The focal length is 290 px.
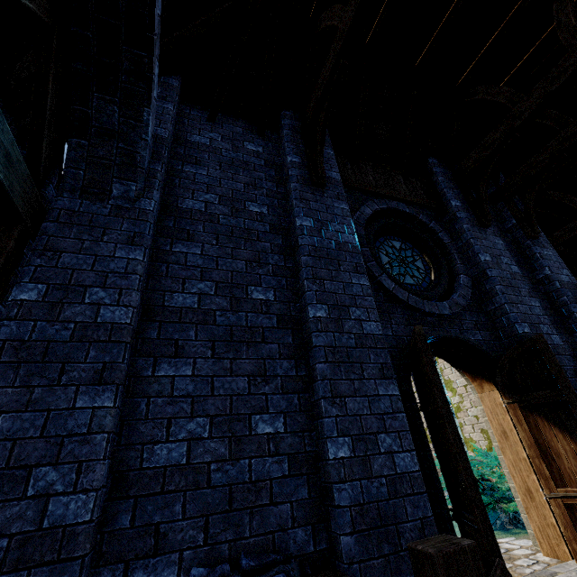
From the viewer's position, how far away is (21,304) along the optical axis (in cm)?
250

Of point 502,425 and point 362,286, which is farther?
point 502,425

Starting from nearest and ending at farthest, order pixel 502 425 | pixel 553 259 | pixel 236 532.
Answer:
pixel 236 532, pixel 502 425, pixel 553 259

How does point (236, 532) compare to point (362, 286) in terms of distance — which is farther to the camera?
point (362, 286)

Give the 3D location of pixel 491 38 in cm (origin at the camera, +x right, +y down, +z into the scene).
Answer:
(449, -552, 637)

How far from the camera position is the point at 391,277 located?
4.96m

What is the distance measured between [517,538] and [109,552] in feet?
19.4

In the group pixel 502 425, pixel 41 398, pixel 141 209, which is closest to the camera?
pixel 41 398

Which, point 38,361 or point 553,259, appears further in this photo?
point 553,259

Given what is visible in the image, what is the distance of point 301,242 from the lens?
4.10 meters

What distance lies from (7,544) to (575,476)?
5.82 m

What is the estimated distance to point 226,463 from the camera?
267 centimetres

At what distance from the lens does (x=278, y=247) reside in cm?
426

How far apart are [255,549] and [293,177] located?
470cm

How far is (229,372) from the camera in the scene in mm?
3100

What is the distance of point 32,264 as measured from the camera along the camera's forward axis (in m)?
2.69

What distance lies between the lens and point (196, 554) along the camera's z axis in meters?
2.29

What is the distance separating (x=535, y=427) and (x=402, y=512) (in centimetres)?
279

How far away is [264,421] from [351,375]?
107 centimetres

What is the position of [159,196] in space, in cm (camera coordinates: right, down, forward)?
(-169, -119, 376)

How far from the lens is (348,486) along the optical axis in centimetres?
266

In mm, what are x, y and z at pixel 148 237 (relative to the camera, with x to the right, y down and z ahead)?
(-1599, -581, 3291)

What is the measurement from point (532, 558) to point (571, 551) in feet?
1.65
